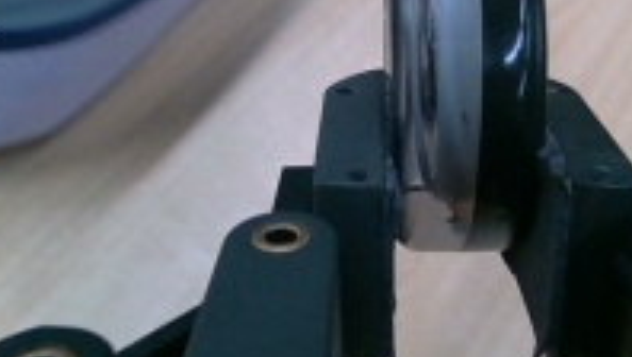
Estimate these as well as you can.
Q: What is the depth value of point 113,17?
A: 16.1 centimetres.
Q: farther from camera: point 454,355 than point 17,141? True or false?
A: False.
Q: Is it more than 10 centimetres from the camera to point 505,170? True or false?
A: False.
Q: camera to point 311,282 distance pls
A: 6.8 centimetres.
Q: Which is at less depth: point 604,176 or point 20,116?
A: Point 604,176.
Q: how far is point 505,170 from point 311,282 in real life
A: 3.0 centimetres.
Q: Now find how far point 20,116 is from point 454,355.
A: 11.4 centimetres.
